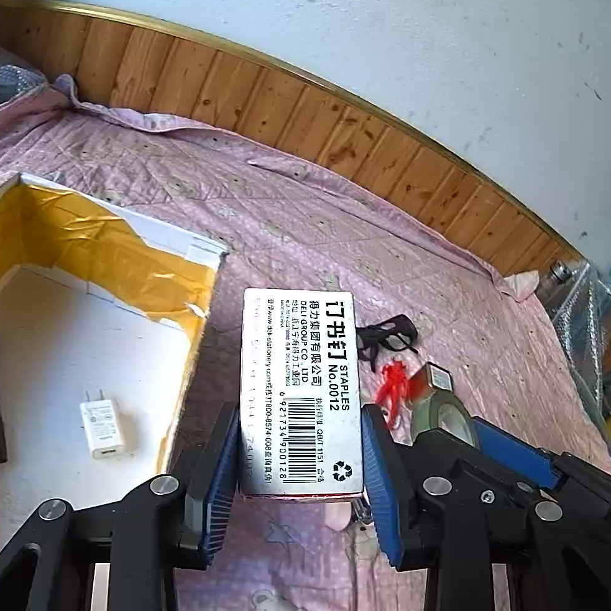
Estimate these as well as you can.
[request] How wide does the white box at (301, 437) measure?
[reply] Roughly 4 centimeters
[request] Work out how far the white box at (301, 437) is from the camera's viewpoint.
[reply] Roughly 11 centimeters
